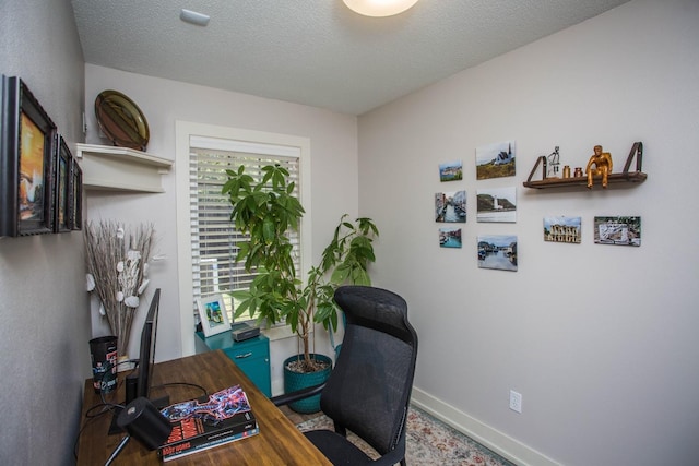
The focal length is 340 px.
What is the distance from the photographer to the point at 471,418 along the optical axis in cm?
247

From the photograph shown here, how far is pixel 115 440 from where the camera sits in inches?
48.3

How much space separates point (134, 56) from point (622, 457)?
11.9 ft

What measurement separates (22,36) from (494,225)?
7.74 feet

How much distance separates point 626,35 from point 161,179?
117 inches

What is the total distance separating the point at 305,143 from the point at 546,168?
2.04 metres

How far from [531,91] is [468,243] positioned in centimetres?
106

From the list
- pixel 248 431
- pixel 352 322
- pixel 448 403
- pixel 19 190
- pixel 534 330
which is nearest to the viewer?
pixel 19 190

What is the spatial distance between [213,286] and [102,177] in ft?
3.79

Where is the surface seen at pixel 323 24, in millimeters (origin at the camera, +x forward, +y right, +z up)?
(1868, -140, 1138)

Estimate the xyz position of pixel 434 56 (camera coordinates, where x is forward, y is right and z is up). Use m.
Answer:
(2.24, 0.55, 1.15)

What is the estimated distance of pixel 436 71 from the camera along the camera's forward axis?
248 cm

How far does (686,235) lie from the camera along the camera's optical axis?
1.55m

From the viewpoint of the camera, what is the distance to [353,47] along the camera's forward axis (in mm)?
2111

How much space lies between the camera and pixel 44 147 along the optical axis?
85cm

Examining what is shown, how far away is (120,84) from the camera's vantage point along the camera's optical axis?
2.40 m

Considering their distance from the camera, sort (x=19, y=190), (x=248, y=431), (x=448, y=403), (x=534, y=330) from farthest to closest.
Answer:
(x=448, y=403)
(x=534, y=330)
(x=248, y=431)
(x=19, y=190)

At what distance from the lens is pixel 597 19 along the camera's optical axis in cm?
180

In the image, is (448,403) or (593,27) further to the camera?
(448,403)

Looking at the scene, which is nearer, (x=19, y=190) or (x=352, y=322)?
(x=19, y=190)

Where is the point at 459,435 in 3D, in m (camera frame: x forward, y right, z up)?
(2.48, 0.80, -1.47)

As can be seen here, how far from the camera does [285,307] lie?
2.67 metres
